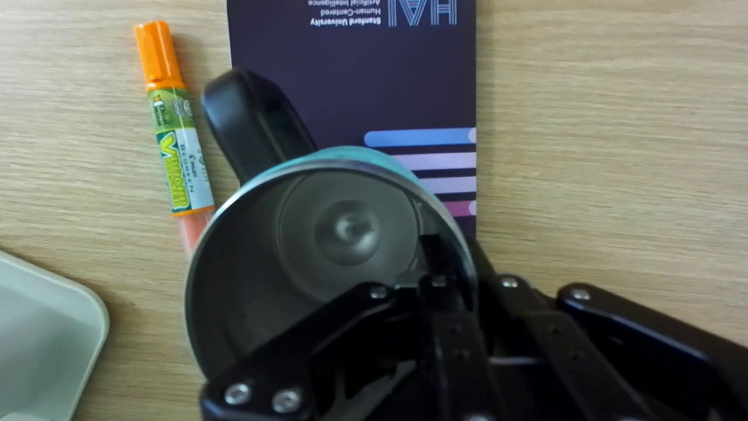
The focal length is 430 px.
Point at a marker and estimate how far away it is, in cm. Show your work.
Pixel: (193, 205)
Edges: (157, 141), (196, 132)
Span in pixels = √((196 − 157)² + (141 − 132)²) = 40 px
Physical span ≈ 2.0 cm
Distance = focal length × physical span ÷ span in pixels = 430 × 2.0 ÷ 40 = 21.5 cm
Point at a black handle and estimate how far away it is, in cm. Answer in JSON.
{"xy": [260, 133], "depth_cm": 16.4}
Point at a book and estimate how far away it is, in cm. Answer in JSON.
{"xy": [367, 60], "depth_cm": 23.3}
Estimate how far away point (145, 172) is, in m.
0.245
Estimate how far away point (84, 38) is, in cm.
23.3
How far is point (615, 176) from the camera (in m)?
0.263
